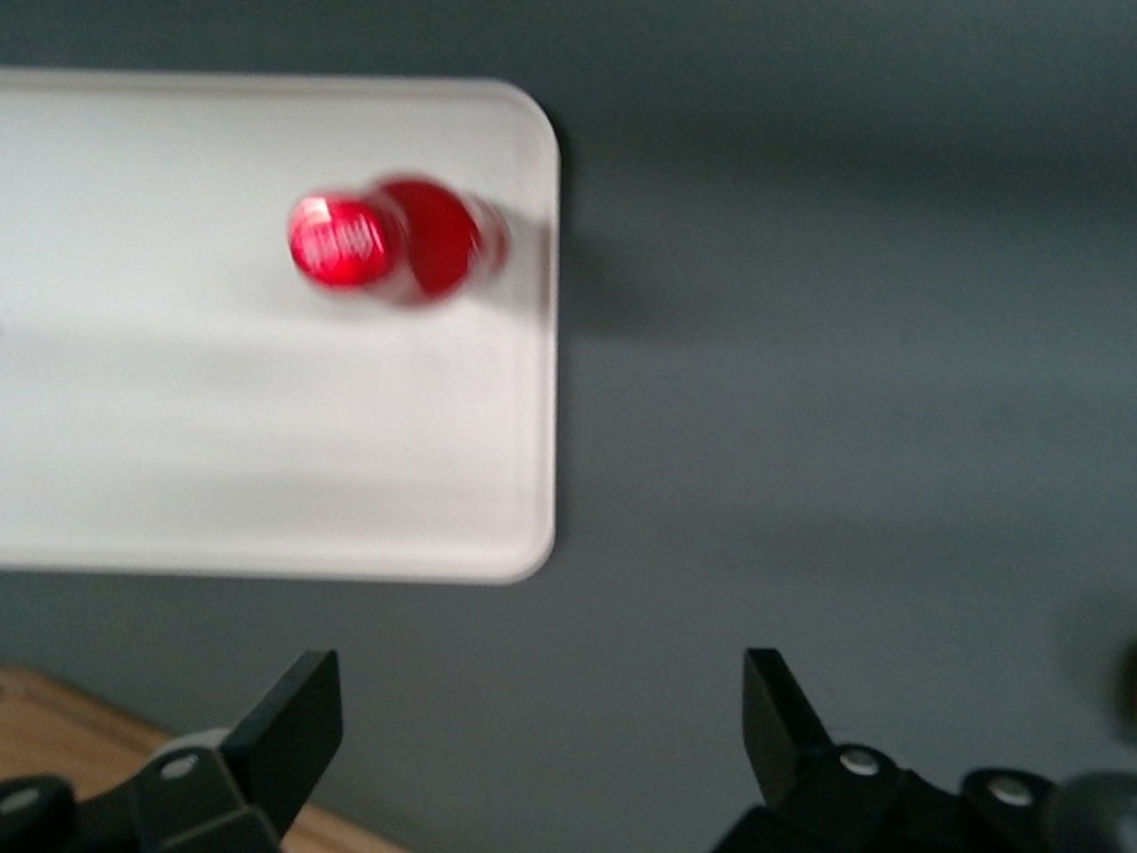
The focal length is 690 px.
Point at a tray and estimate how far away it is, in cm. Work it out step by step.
Location: (357, 482)
Edges: (270, 576), (283, 78)
Apparent size = √((283 − 270)² + (576 − 78)²) = 498 px
True size ≈ 27.5 cm
Depth = focal length × true size / apparent size = 690 × 27.5 / 498 = 38.1 cm
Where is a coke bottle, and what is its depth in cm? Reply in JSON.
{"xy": [382, 246], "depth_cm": 19.9}
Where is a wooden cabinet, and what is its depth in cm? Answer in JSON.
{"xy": [70, 727], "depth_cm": 41.6}
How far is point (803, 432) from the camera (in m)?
0.39
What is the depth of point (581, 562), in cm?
40.9
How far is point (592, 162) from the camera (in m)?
0.35
